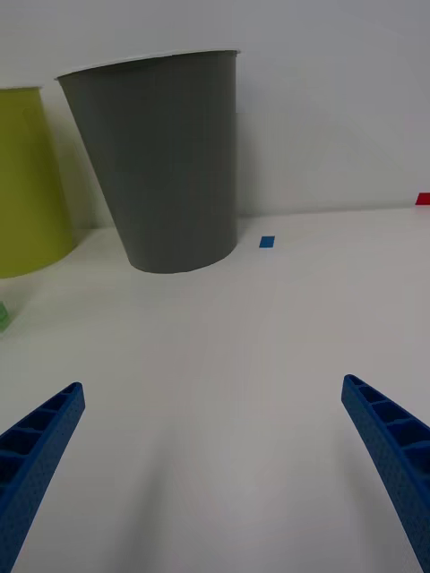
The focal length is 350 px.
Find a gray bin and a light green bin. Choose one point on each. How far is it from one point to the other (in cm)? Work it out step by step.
Gray bin: pixel (166, 170), depth ≈ 37.2 cm
Light green bin: pixel (28, 183), depth ≈ 45.9 cm
Gap in the image plane ≈ 19.4 cm
Depth gap = 45.9 − 37.2 = 8.7 cm
Total distance = √(gap in the image plane² + depth gap²) = √(19.4² + 8.7²) = 21.3 cm
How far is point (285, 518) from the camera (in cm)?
18.4
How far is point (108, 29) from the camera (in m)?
0.475
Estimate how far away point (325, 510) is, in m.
0.185
